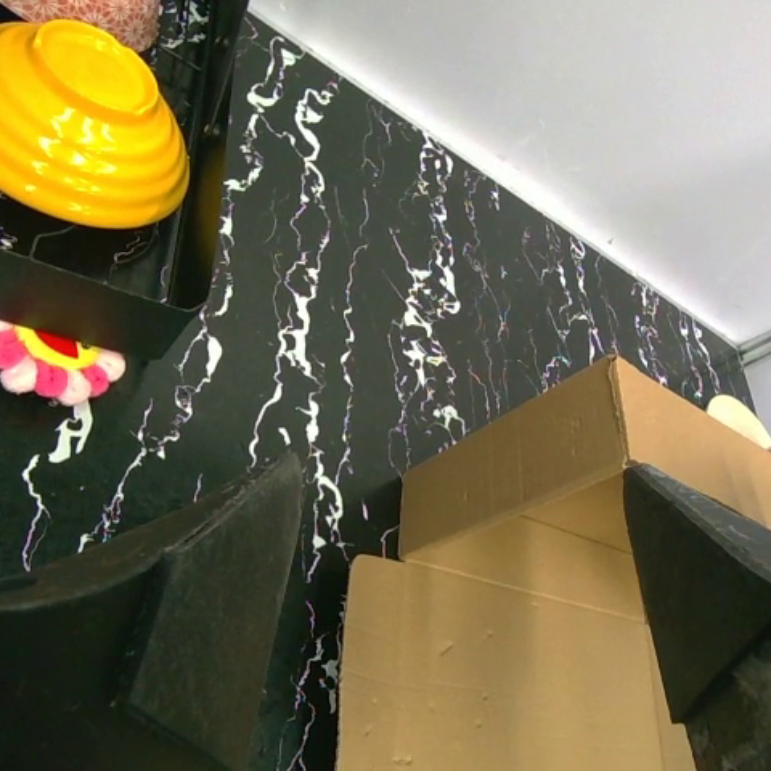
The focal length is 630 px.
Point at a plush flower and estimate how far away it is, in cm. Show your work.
Location: (66, 370)
Edge pixels: (34, 391), (49, 334)
Size in the image = sqrt((49 - 34)^2 + (391 - 334)^2) = 59 px
Real size: about 2.8 cm
Distance = focal length * real size / size in the image = 630 * 2.8 / 59 = 29.9 cm
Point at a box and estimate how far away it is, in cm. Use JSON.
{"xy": [498, 649], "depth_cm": 41.8}
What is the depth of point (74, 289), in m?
0.265
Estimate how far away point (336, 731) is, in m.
0.327
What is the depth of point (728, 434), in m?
0.368
